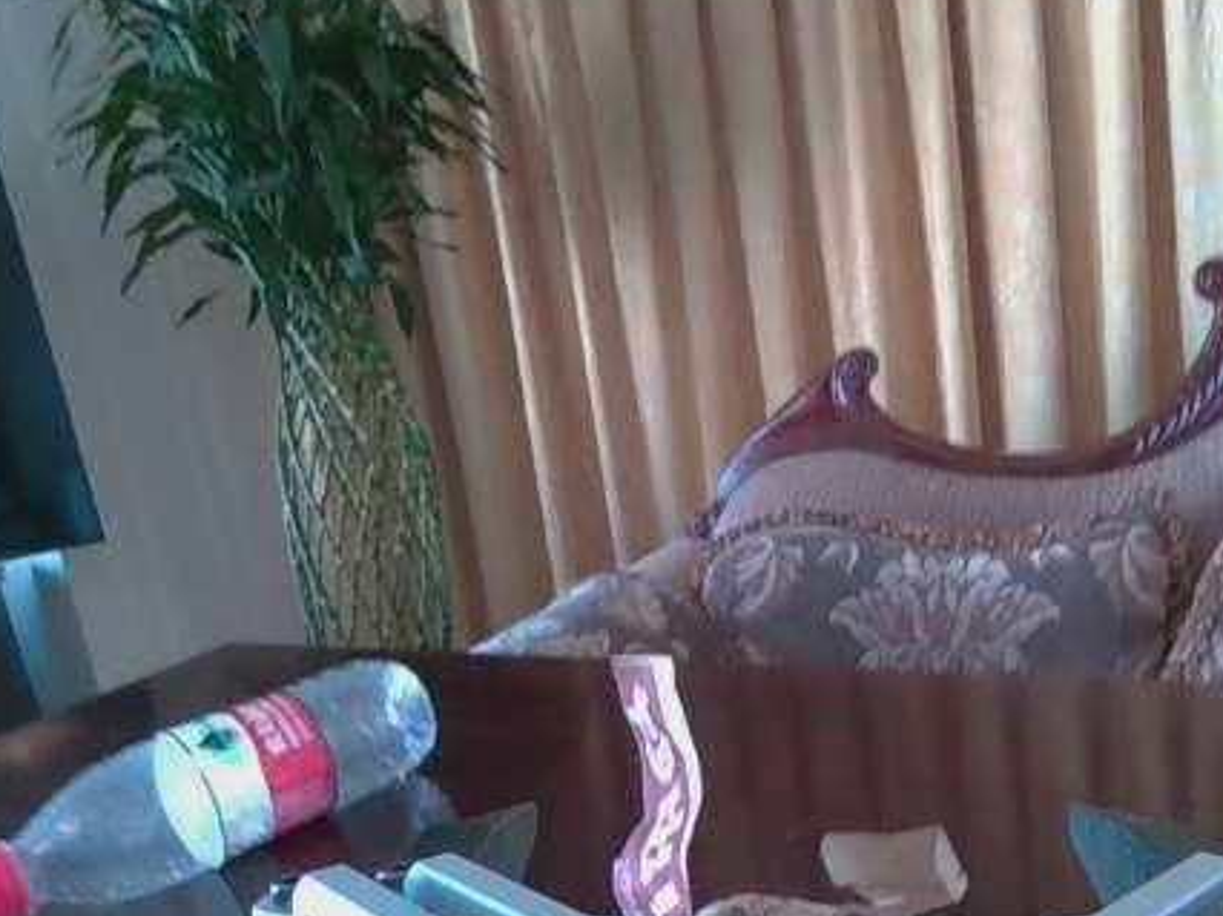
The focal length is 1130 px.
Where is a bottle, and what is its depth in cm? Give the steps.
Position in the image: (193, 785)
Opposite edges: (161, 734), (221, 864)
Size in pixels = √((221 - 161)² + (864 - 734)²) = 143 px
Actual size ≈ 6.3 cm
Distance = focal length · actual size / size in pixels = 1130 · 6.3 / 143 = 49.8 cm
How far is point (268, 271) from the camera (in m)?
2.06
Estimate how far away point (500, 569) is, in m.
2.97
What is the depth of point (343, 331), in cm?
212.1
